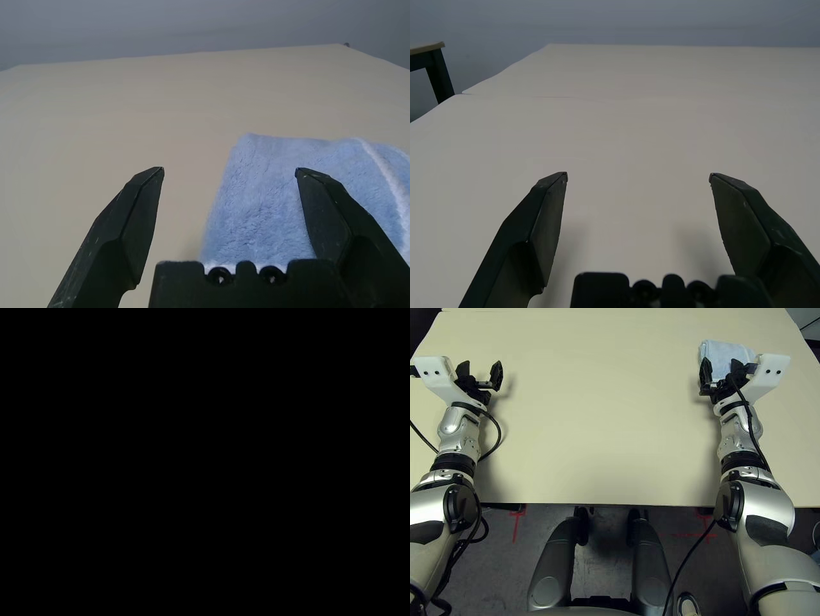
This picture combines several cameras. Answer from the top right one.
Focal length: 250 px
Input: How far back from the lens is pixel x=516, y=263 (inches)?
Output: 3.0in
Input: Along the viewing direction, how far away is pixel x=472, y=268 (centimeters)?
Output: 14.7cm
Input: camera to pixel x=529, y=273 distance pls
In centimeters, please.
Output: 8.2cm
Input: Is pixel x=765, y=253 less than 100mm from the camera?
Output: yes
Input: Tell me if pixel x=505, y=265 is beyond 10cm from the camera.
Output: no
